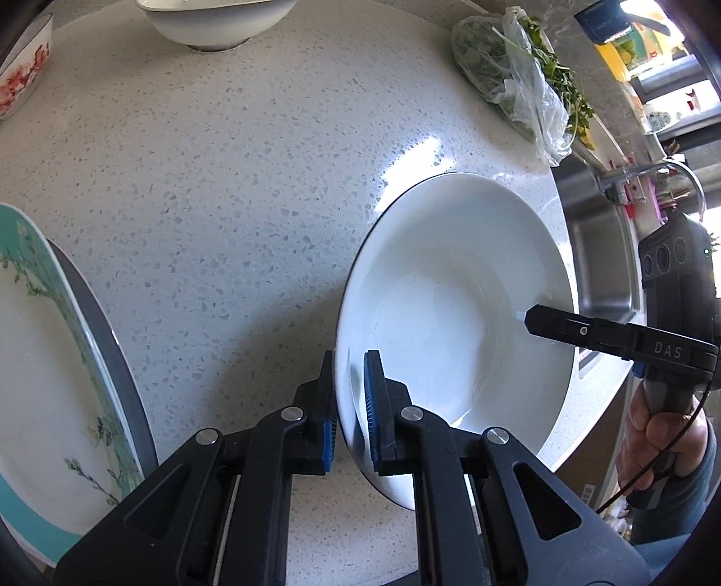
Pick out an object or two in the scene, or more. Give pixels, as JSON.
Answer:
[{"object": "plain white bowl", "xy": [216, 17]}, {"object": "speckled white table", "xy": [216, 180]}, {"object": "sink", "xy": [599, 261]}]

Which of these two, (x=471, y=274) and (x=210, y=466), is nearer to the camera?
(x=210, y=466)

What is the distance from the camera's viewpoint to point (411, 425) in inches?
2.62

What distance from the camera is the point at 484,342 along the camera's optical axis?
160 millimetres

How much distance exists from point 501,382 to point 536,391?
0.027m

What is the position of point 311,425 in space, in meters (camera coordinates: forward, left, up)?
(0.070, 0.011, -0.036)

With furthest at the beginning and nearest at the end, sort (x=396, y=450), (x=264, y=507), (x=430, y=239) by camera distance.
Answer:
(x=430, y=239) → (x=396, y=450) → (x=264, y=507)

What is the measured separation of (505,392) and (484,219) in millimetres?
109

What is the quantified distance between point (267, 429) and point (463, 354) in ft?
0.417

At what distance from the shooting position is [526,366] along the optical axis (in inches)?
6.09

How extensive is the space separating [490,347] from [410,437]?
118 mm

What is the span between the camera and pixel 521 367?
0.156 metres

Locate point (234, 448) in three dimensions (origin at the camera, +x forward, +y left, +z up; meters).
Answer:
(0.061, 0.031, -0.041)

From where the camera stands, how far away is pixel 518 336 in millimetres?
158

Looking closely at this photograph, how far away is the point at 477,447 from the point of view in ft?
0.203

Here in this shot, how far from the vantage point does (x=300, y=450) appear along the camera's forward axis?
0.205 feet

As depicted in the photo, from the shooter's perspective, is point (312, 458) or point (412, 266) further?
point (412, 266)

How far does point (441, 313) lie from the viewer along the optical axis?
0.150m
